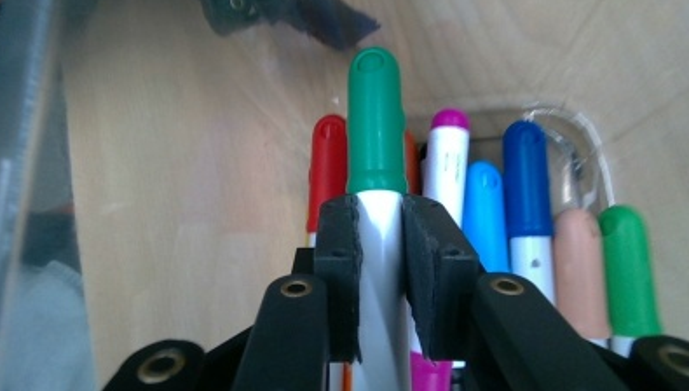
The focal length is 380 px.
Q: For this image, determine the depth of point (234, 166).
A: Estimated at 190 mm.
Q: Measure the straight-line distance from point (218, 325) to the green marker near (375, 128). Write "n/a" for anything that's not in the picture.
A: Around 122 mm.
